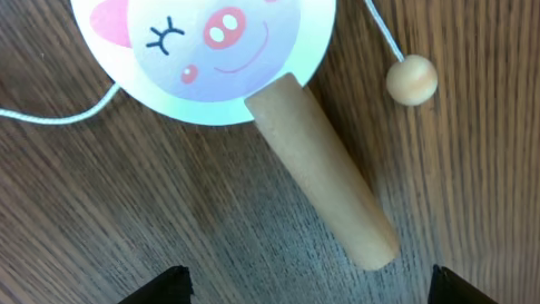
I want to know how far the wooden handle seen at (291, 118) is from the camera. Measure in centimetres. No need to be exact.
About 8 cm.

